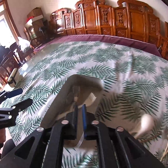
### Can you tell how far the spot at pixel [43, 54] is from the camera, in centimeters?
63.4cm

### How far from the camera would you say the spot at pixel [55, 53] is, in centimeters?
56.8cm

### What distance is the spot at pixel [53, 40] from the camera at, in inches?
52.3in

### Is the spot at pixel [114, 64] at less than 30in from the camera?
Yes

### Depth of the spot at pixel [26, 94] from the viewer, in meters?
0.334m

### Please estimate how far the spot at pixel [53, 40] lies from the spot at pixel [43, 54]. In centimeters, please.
93.8cm

